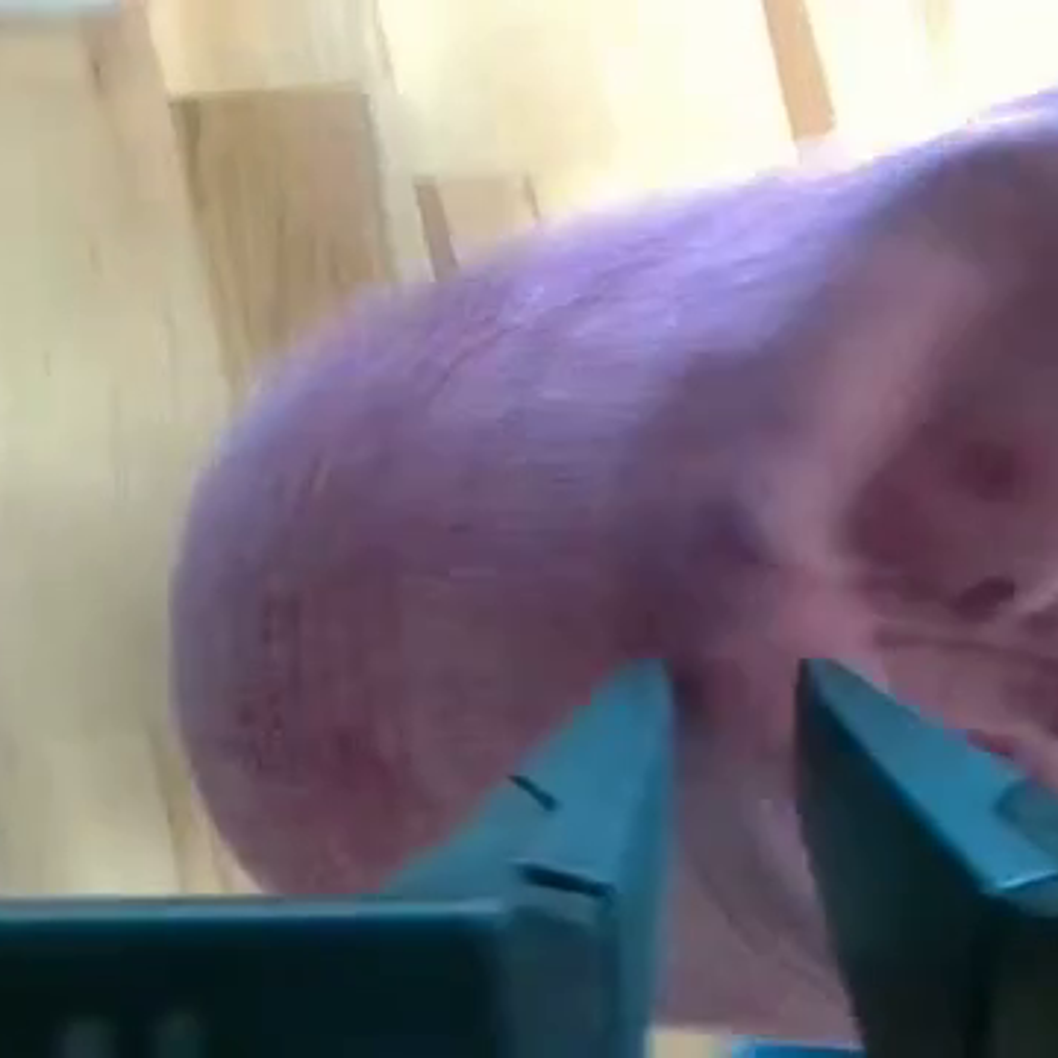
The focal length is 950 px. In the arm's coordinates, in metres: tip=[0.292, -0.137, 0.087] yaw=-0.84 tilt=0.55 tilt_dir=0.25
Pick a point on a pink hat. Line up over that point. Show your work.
Pink hat: pixel (815, 468)
Spot straight below the gripper: (743, 693)
Error right in the picture ≈ 0.004 m
Error up in the picture ≈ 0.024 m
Picture right, in the arm's axes = (cos(yaw), sin(yaw)) = (cos(-0.84), sin(-0.84)) = (0.667, -0.745)
Picture up, in the arm's axes = (-sin(yaw), cos(yaw)) = (0.745, 0.667)
Move = error right × picture right + error up × picture up = 0.004 × (0.667, -0.745) + 0.024 × (0.745, 0.667) = (0.021, 0.013) m
New position = tip + move = (0.292, -0.137) + (0.021, 0.013) = (0.313, -0.124) m
Distance to move = √(0.021² + 0.013²) = 0.025 m
Lined up already (within 0.02 m)? 0.025 ≥ 0.02, so no
